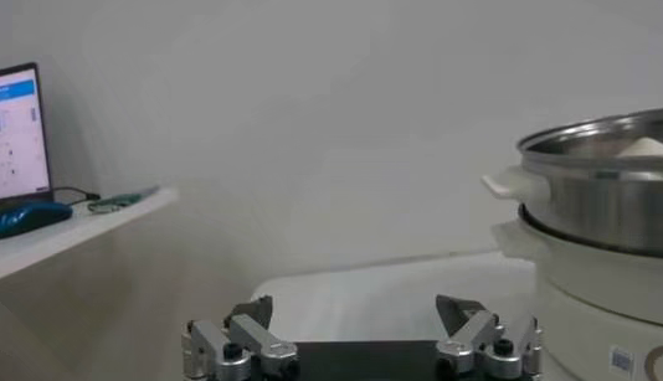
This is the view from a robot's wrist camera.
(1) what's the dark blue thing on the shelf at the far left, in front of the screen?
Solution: a computer mouse
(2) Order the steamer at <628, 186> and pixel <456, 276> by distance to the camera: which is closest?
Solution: the steamer at <628, 186>
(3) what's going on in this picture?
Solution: a robot gripper is facing a plain pale wall, with a laptop and a mouse on a white shelf to the left and a steel and cream cooking pot to the right.
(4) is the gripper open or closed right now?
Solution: it's open
